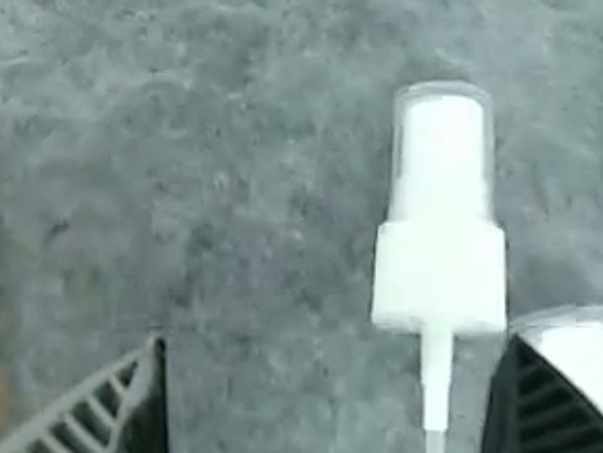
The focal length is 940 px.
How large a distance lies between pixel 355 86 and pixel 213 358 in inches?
2.14

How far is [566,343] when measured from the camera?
0.536ft

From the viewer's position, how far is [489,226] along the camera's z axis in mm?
160

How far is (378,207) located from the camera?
167mm

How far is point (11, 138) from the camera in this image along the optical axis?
0.171 meters

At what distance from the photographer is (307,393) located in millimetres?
163

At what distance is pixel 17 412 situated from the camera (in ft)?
0.543

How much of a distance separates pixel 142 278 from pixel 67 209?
19 millimetres

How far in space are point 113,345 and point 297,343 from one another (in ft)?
0.107

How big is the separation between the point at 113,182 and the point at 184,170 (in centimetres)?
1.3

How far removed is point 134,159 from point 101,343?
34 mm

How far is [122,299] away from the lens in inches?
6.53

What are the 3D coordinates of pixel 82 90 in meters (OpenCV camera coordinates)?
(-0.040, -0.025, 0.173)

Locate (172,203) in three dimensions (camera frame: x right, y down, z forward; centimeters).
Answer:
(-2.3, -0.4, 16.8)

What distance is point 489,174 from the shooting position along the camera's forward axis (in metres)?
0.168

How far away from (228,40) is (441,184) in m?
0.047

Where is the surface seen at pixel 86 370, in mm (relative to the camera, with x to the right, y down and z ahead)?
(-38, 26, 165)

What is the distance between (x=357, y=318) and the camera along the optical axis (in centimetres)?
16.5
